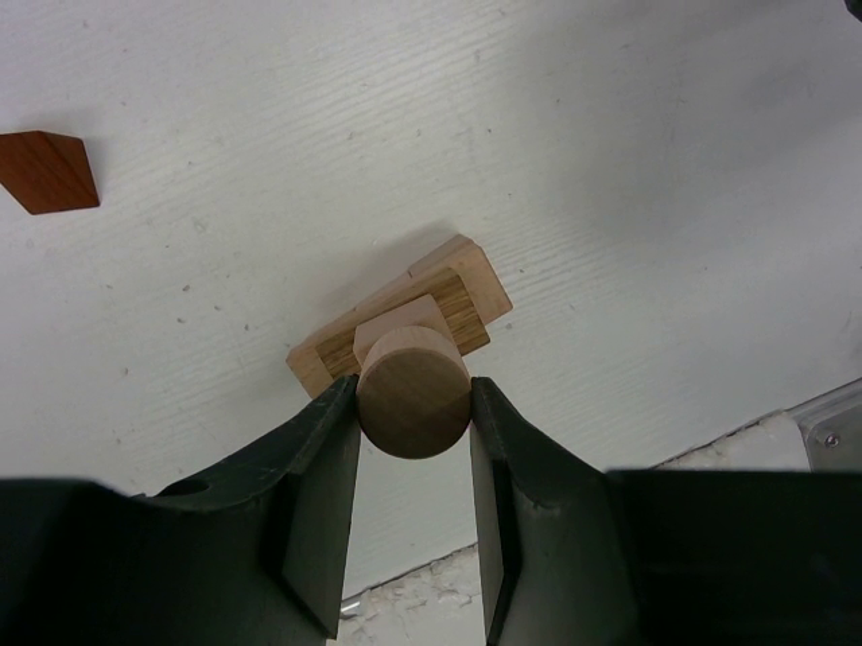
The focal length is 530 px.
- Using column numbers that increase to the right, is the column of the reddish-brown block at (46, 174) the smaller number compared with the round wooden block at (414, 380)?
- yes
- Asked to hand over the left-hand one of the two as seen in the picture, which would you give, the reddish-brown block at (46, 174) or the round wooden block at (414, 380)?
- the reddish-brown block
